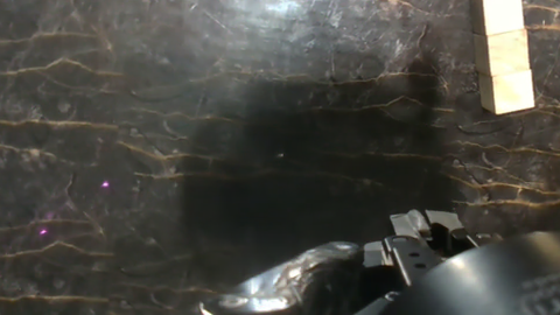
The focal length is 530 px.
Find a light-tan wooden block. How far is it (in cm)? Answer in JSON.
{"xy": [506, 91], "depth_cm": 39.7}
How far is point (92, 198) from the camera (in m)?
0.414
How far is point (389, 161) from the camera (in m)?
0.431
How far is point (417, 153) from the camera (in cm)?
43.2
